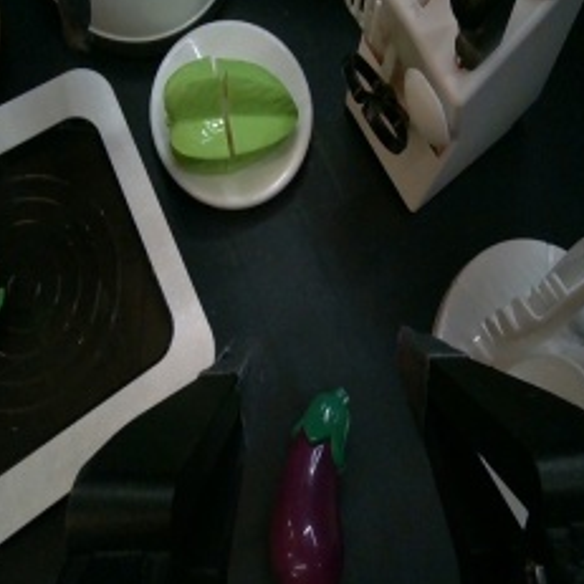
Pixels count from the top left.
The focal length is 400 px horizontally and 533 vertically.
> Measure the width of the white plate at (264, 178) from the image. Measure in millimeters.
roughly 92 millimeters
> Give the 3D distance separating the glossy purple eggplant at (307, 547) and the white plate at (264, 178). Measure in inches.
roughly 5.7 inches
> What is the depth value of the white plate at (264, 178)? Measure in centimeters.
roughly 22.3 centimeters
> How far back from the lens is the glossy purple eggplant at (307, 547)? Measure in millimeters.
roughly 172 millimeters
